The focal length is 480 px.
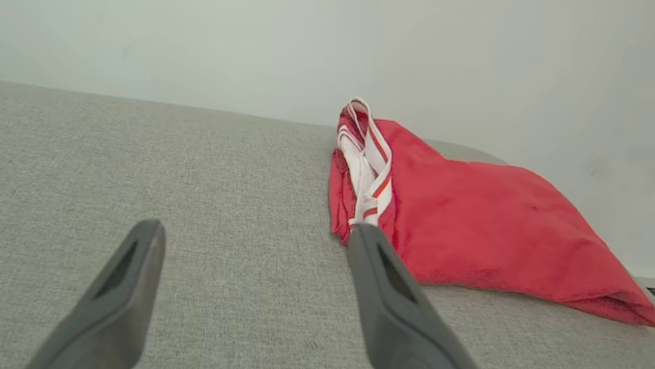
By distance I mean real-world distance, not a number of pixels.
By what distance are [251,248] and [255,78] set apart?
1.347 ft

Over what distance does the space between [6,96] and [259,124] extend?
221 millimetres

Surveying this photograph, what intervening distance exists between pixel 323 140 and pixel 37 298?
0.937 ft

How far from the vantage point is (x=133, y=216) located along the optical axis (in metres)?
0.26

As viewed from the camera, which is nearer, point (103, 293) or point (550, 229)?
point (103, 293)

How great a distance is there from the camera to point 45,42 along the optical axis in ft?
1.86

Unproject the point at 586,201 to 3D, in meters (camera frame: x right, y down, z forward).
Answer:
(0.417, 0.029, 0.827)

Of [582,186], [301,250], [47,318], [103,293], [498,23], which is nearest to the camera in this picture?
[103,293]

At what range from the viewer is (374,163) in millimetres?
334

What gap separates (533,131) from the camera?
74.4cm

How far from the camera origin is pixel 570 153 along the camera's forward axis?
2.537 ft

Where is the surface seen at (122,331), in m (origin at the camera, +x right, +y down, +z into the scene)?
(-0.036, 0.026, 0.080)

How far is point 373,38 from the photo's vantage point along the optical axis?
63.6 cm

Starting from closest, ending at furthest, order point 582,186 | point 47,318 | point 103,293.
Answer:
point 103,293 < point 47,318 < point 582,186

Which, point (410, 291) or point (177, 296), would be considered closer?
point (410, 291)

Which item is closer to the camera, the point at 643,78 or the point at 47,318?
the point at 47,318

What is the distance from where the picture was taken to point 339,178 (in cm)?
35.9

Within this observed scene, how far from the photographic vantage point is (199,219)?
27.8 centimetres

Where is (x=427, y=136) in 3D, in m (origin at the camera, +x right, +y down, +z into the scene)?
(0.142, -0.069, 0.716)

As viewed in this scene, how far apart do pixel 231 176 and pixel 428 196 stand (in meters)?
0.14

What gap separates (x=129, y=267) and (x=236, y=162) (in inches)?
10.50

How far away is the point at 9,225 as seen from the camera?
0.23m

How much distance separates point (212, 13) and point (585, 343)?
1.695 ft
